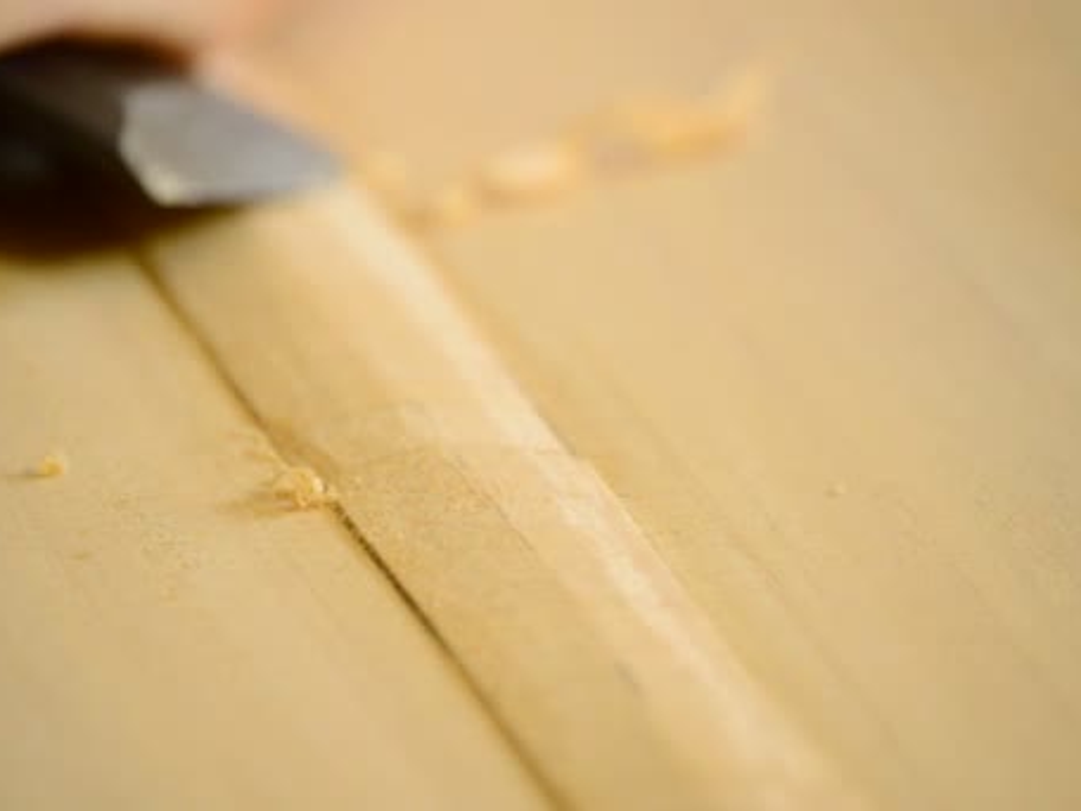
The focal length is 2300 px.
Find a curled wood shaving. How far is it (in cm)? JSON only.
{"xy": [581, 152], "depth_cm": 16.9}
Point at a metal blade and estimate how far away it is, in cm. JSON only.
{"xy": [152, 126], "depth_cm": 15.8}
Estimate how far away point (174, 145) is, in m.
0.158
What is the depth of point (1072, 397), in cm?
15.1
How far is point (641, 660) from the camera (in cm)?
13.4
